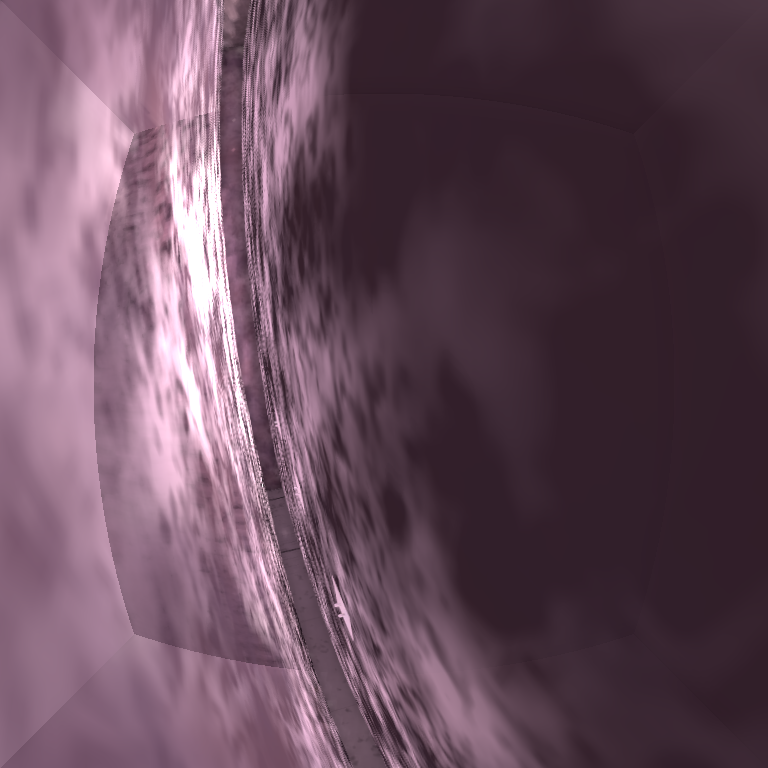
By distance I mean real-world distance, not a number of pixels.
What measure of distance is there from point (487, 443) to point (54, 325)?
11.4 centimetres

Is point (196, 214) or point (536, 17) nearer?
point (536, 17)

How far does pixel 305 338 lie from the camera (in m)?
0.287

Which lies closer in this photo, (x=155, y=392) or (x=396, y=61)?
(x=396, y=61)

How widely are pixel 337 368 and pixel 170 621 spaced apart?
149 mm

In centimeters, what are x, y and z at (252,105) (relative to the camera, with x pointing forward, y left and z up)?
(61.5, 28.9, 61.2)

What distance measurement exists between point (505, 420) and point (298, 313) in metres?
0.258

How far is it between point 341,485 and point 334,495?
0.045 meters

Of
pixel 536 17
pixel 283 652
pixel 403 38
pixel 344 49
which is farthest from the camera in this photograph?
pixel 283 652

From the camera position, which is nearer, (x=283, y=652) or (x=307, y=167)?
(x=307, y=167)

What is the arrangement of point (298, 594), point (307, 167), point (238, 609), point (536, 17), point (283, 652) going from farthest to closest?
point (298, 594)
point (283, 652)
point (238, 609)
point (307, 167)
point (536, 17)

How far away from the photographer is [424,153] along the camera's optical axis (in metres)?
0.080

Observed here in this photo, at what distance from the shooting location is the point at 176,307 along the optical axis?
255mm

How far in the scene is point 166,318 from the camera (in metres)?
0.215

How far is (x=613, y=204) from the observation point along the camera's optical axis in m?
0.039

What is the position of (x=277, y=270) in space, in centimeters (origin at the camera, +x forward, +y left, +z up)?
(41.2, 12.6, 13.4)

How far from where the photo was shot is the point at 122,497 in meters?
0.098

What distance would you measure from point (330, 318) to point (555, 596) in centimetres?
17.0

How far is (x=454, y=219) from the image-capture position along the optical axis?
7.5cm

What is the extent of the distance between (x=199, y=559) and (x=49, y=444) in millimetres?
145

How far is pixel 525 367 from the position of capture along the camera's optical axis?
6.4 centimetres

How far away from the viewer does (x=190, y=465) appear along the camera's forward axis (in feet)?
0.717

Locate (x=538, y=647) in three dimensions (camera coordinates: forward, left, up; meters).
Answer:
(0.067, -0.037, -0.063)
